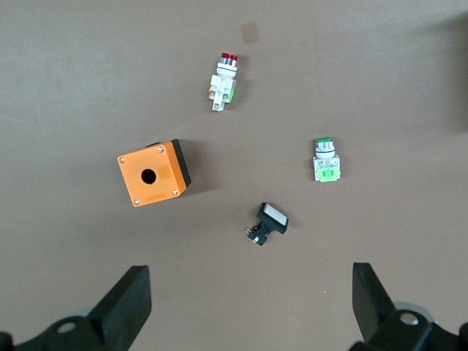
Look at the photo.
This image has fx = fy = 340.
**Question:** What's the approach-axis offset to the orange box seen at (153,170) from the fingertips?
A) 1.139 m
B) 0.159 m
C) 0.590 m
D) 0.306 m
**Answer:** D

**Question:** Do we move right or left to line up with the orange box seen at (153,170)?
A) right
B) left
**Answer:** B

